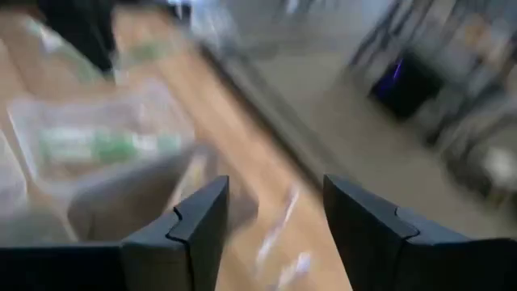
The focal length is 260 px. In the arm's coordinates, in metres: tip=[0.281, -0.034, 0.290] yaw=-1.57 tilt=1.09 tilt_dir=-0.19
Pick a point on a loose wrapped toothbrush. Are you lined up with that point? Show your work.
Loose wrapped toothbrush: at (278, 230)
Spot straight below the gripper: below the image
Error right in the image ≈ 0.136 m
Error up in the image ≈ 0.113 m
Image right, in the arm's axes = (cos(yaw), sin(yaw)) = (cos(-1.57), sin(-1.57)) = (0.001, -1.000)
Image up, in the arm's axes = (-sin(yaw), cos(yaw)) = (1.000, 0.001)
Move = error right × image right + error up × image up = 0.136 × (0.001, -1.000) + 0.113 × (1.000, 0.001) = (0.113, -0.136) m
New position = tip + move = (0.281, -0.034) + (0.113, -0.136) = (0.394, -0.170) m
Distance to move = √(0.113² + (-0.136)²) = 0.177 m
Lined up (within 0.02 m)? 0.177 ≥ 0.02, so no
